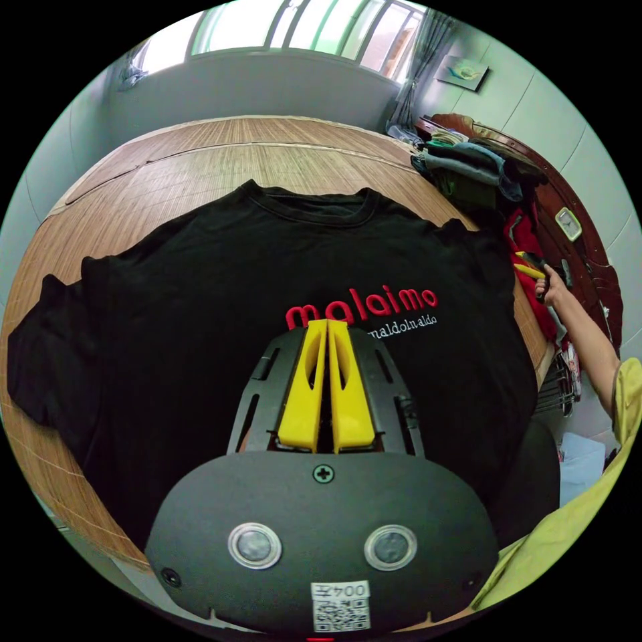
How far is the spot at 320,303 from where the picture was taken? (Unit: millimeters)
Around 255 millimeters.
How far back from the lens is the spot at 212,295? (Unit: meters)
Around 0.223 meters.
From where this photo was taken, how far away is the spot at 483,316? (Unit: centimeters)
Around 33.4 centimeters.
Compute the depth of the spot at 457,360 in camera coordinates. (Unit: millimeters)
Around 270 millimeters.
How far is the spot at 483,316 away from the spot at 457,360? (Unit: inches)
Around 6.6 inches.
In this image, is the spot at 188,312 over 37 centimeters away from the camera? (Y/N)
N.
